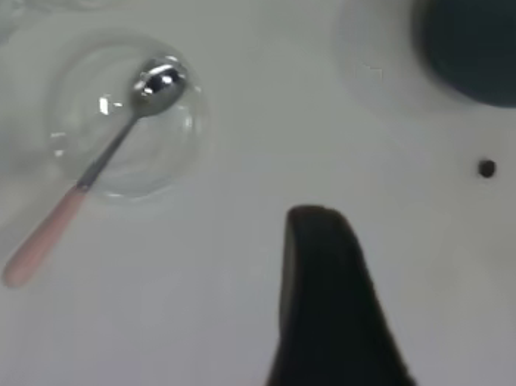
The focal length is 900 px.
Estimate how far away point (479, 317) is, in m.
0.561
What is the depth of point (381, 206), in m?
0.542
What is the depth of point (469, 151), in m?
0.560
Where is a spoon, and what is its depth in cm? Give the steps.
Location: (159, 84)
Edge pixels: (8, 286), (178, 60)
Size in the image = √((178 - 8)² + (286 - 60)²) = 283 px
Actual size ≈ 15.3 cm
Depth = focal length · actual size / size in the image = 900 · 15.3 / 283 = 48.7 cm
